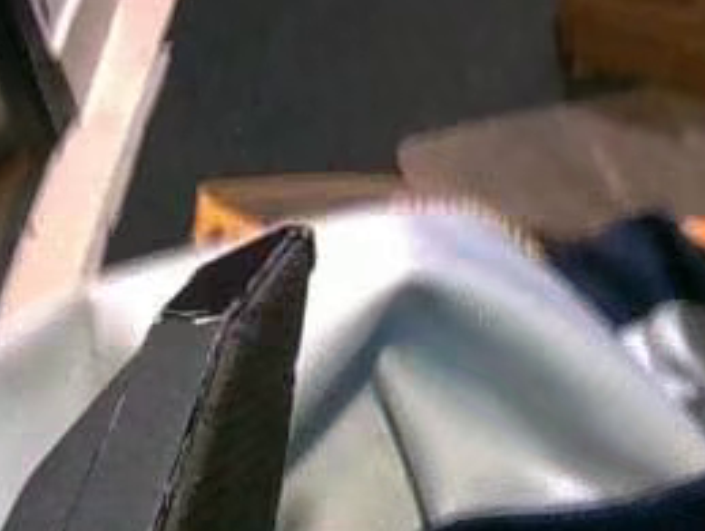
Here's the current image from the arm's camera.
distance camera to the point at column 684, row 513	16.5 centimetres
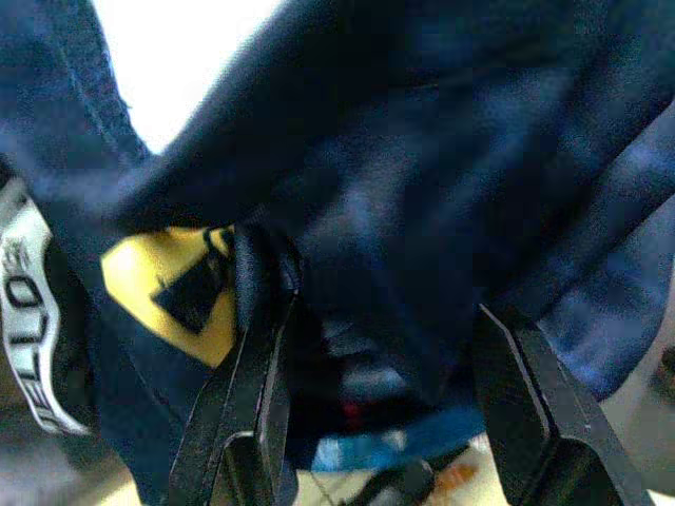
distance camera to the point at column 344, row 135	7.1 centimetres
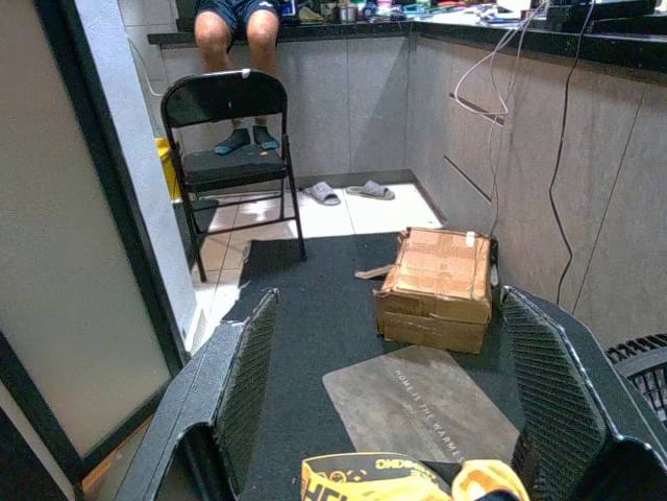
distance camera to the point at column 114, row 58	82.9 centimetres
